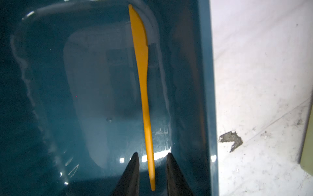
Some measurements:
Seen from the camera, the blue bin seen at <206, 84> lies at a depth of 54 mm.
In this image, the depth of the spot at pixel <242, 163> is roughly 144 mm.
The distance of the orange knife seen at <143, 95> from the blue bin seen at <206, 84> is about 70 mm.
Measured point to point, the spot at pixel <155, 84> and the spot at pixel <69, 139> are 110 mm apart.
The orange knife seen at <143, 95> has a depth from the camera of 114 mm.
